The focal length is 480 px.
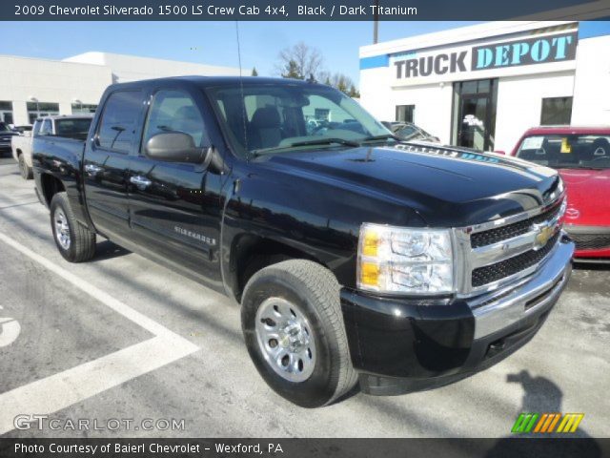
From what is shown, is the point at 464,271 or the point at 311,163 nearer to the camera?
the point at 464,271

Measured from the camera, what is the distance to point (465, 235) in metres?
2.21

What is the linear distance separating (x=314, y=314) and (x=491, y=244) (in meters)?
0.94

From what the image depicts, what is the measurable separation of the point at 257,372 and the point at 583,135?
497 centimetres

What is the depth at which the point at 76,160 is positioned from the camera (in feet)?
15.8

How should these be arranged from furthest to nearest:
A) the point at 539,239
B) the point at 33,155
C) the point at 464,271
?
the point at 33,155, the point at 539,239, the point at 464,271

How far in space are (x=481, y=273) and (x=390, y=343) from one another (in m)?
0.58

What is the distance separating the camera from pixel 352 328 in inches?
91.1

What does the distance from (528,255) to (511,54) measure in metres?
14.5

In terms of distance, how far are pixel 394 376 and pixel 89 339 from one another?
251cm

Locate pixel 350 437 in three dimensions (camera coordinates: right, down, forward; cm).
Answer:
(24, 111, 256)

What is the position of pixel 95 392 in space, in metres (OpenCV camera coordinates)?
(-1.29, 1.01, 2.97)

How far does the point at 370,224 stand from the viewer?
224 centimetres

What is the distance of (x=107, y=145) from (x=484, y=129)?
14.4 m

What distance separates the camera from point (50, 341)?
3650 mm

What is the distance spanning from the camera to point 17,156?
1459 centimetres

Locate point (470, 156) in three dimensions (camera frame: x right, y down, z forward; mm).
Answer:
(1123, -495, 3266)

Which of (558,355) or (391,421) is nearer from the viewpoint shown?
(391,421)

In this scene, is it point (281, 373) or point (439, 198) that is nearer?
point (439, 198)

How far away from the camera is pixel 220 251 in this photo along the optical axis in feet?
10.3

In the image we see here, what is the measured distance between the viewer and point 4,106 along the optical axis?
39.5 meters

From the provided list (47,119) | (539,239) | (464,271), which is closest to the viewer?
(464,271)

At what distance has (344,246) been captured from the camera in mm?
2326
